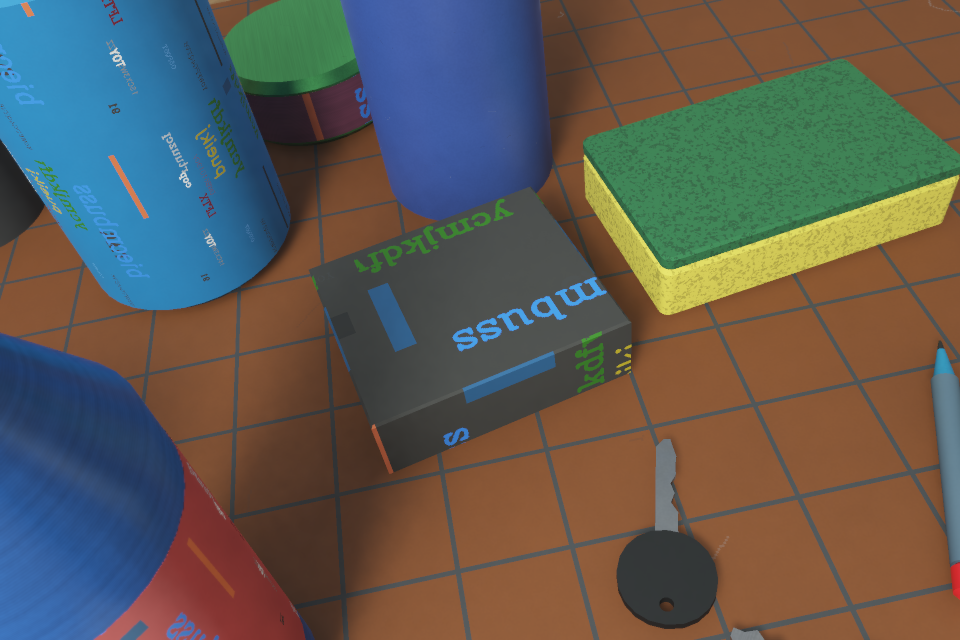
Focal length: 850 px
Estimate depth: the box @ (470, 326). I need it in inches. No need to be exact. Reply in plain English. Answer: Relative to the camera, the box @ (470, 326) sits at a depth of 11 inches.
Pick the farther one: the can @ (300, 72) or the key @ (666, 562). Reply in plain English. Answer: Of the can @ (300, 72) and the key @ (666, 562), the one farther from the camera is the can.
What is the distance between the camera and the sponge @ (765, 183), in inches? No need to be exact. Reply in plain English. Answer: Looking through the camera, the sponge @ (765, 183) is about 12 inches away.
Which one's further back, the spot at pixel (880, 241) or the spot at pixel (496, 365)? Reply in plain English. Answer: Of the two, the spot at pixel (880, 241) and the spot at pixel (496, 365), the farther is the spot at pixel (880, 241).
